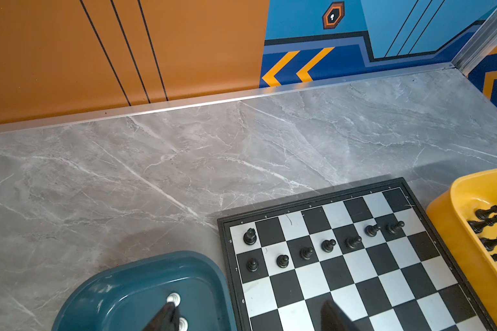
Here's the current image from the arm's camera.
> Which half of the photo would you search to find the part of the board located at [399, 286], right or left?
right
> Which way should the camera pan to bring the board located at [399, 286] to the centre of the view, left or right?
right
